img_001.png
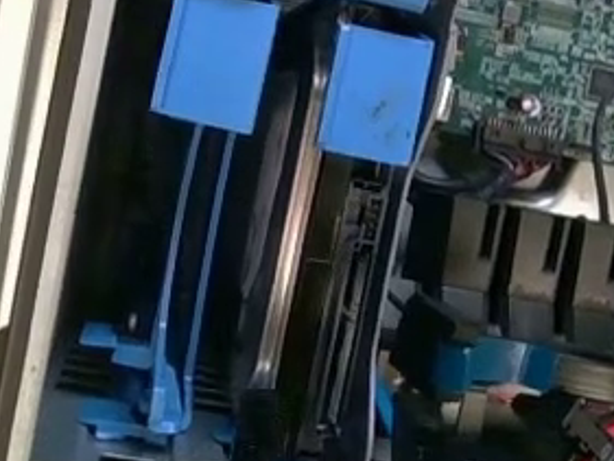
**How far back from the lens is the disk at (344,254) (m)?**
0.186

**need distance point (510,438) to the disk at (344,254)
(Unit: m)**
0.088

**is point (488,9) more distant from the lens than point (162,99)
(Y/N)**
Y

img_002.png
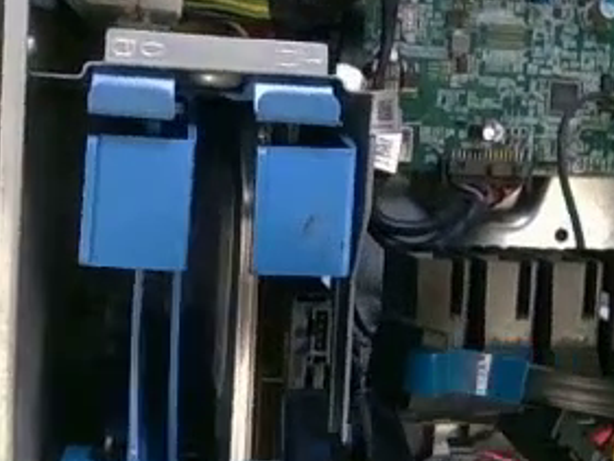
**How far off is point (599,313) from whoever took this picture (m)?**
0.263

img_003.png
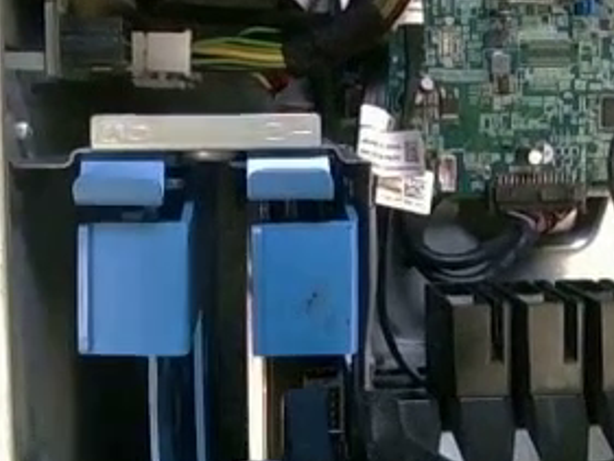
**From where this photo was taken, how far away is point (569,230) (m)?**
0.325

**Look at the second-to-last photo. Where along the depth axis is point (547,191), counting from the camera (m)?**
0.343

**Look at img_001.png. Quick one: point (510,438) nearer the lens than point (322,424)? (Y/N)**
N

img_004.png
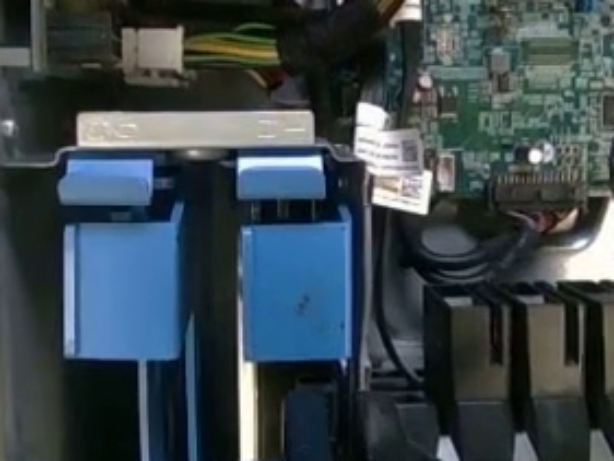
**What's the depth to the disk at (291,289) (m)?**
0.165

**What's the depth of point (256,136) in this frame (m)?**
0.162

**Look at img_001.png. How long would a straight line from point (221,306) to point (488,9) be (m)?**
0.170

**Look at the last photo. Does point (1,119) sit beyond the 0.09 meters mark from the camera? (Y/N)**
Y

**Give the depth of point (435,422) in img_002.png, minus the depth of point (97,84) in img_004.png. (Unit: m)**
0.051

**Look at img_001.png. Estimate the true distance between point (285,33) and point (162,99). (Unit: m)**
0.038

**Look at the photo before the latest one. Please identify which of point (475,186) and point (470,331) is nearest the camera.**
point (470,331)

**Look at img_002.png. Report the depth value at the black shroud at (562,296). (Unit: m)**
0.257

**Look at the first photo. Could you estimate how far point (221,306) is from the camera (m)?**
0.217

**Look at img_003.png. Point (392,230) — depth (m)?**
0.315

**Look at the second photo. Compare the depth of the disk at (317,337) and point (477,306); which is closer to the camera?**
disk at (317,337)

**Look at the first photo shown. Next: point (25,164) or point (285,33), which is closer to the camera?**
point (285,33)

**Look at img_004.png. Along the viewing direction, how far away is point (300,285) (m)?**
0.165

